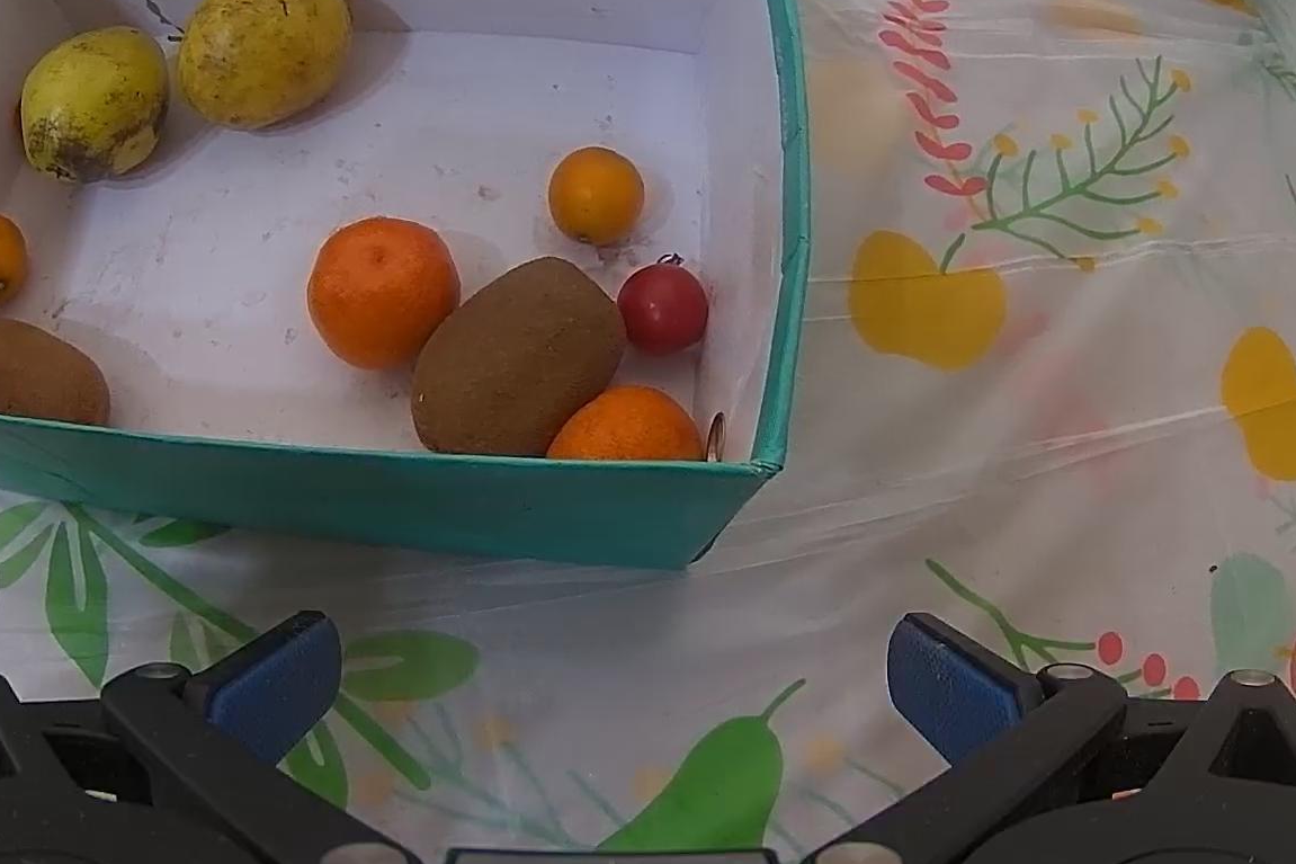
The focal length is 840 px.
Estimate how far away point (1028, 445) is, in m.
0.269
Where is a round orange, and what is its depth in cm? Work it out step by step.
Position in the image: (383, 292)
Edges: (329, 349), (428, 228)
Size in the image = √((428 - 329)² + (349 - 228)²) = 156 px
Actual size ≈ 4.7 cm
Distance from the camera = focal length · actual size / size in the image = 840 · 4.7 / 156 = 25.3 cm
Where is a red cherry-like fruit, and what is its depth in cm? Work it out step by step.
Position in the image: (662, 309)
Edges: (645, 266), (682, 350)
Size in the image = √((682 - 645)² + (350 - 266)²) = 92 px
Actual size ≈ 2.8 cm
Distance from the camera = focal length · actual size / size in the image = 840 · 2.8 / 92 = 25.6 cm
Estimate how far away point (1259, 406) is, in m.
0.283
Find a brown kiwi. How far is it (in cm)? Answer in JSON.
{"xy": [26, 371], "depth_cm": 22.0}
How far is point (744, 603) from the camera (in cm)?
24.8
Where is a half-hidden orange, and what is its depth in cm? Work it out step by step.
Position in the image: (628, 427)
Edges: (565, 423), (696, 423)
Size in the image = 696 - 565 = 131 px
Actual size ≈ 3.5 cm
Distance from the camera = focal length · actual size / size in the image = 840 · 3.5 / 131 = 22.4 cm
